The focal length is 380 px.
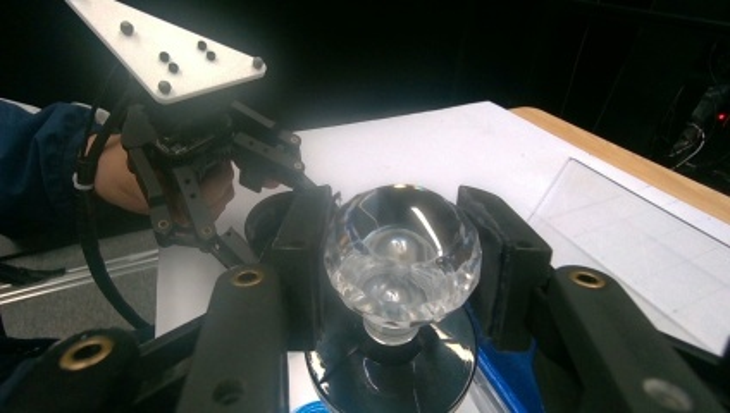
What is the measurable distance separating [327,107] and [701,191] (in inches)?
36.36

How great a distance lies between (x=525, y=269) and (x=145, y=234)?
1.411 meters

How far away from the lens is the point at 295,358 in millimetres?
234

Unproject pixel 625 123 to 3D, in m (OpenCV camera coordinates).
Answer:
(0.918, -0.292, 1.303)

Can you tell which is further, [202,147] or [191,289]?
[191,289]

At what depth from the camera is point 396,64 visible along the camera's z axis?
48.00 inches

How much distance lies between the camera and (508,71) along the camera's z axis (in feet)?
4.836

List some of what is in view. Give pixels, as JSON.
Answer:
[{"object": "clear faceted knob", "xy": [402, 250]}]

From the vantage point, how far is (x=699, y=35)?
111.7 centimetres

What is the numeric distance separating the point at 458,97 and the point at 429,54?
242mm

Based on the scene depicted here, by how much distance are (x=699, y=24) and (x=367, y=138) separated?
1.197 metres

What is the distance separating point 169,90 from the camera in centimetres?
17.0

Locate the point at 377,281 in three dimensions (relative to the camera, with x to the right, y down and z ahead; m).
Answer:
(0.003, 0.016, 0.078)

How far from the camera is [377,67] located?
3.902 feet

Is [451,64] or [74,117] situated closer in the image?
[74,117]

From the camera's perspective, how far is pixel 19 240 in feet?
3.684

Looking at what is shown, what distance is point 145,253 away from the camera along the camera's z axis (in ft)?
3.877

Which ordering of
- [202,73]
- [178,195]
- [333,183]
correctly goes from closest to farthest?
[202,73] → [178,195] → [333,183]
